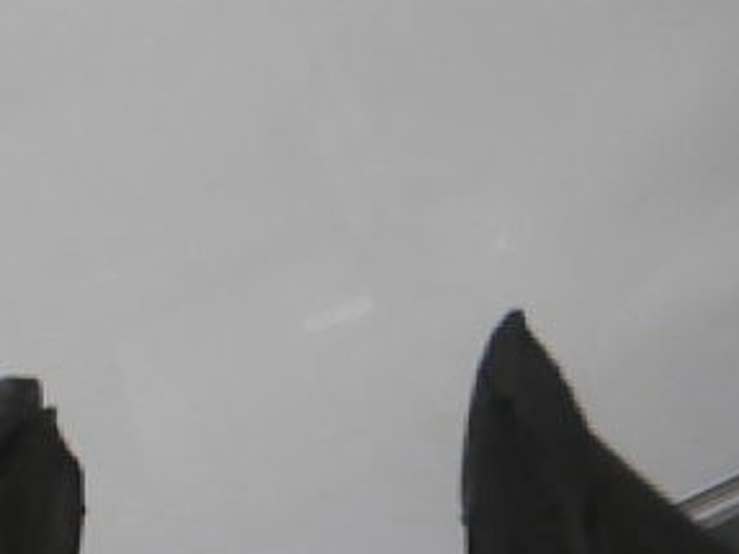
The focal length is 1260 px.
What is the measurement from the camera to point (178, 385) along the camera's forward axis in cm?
38.0

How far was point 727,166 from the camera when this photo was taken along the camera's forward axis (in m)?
0.431

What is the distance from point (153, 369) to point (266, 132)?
0.260 feet

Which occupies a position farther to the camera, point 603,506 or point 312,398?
point 312,398

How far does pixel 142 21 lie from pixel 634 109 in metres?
0.165

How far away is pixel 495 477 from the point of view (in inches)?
4.50

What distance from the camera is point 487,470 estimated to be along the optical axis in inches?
4.62

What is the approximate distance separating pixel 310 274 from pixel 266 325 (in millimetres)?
21

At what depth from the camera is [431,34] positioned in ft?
1.184

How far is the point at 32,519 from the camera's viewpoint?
104 mm

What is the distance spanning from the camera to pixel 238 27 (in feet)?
1.094

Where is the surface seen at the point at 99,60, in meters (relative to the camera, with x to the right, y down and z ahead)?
(-0.070, -0.056, 0.322)

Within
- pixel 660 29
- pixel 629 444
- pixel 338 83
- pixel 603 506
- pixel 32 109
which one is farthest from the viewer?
pixel 629 444

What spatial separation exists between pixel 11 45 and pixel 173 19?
0.140 feet

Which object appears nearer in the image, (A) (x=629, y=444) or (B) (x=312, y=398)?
(B) (x=312, y=398)

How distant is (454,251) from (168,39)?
121 mm

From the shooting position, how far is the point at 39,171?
0.329 meters

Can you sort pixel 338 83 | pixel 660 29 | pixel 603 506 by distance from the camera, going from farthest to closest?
pixel 660 29, pixel 338 83, pixel 603 506

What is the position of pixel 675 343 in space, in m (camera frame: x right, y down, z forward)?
(0.107, 0.023, 0.458)

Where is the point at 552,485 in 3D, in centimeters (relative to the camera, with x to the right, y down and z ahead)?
(1.4, 1.6, 9.8)

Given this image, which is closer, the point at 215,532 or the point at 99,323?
the point at 99,323

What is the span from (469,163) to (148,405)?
4.80 inches

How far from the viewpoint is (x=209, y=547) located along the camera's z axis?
1.358 ft
